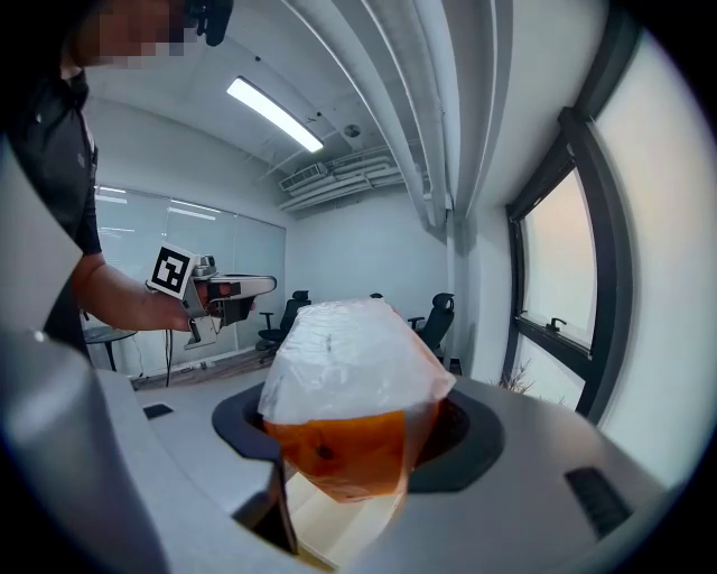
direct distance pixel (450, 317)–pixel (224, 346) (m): 3.20
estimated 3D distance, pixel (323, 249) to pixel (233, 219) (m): 1.72
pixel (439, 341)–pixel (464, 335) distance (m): 0.98
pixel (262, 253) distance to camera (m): 2.99
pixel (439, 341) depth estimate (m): 1.32
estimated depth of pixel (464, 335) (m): 1.97
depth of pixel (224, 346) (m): 2.27
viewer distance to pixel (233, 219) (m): 2.42
